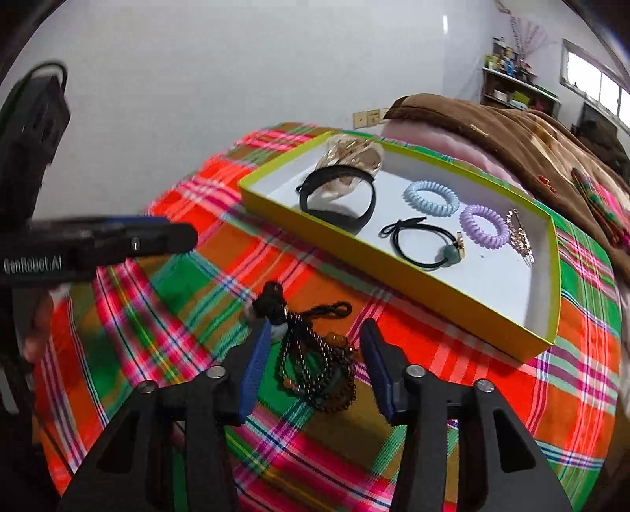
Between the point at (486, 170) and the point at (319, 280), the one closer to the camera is the point at (319, 280).
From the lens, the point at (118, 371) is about 12.8 centimetres away.
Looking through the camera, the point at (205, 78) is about 60.0 centimetres away.
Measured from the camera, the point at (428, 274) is 12.5 centimetres away.
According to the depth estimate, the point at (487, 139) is 31.3 centimetres from the camera.
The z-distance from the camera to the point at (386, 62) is 87.5 centimetres.
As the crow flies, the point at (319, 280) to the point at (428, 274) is 7.6 centimetres.
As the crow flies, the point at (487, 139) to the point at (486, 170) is 6.5 centimetres.
